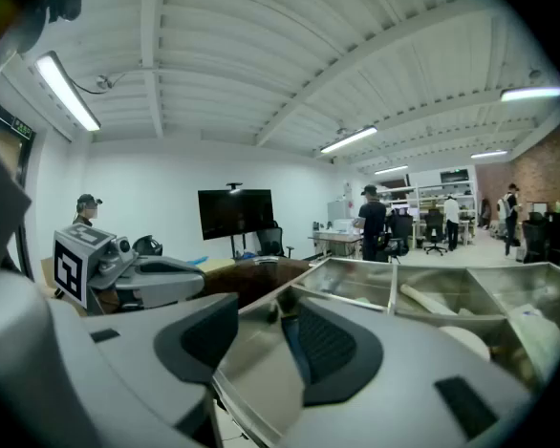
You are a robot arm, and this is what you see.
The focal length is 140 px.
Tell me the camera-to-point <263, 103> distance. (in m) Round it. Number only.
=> 1.8
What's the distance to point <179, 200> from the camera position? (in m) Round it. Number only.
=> 2.1
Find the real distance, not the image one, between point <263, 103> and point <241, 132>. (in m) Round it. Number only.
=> 0.9
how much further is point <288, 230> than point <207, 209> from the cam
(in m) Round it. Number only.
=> 1.3
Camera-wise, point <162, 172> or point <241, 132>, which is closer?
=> point <162, 172>
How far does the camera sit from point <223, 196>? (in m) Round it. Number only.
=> 2.1
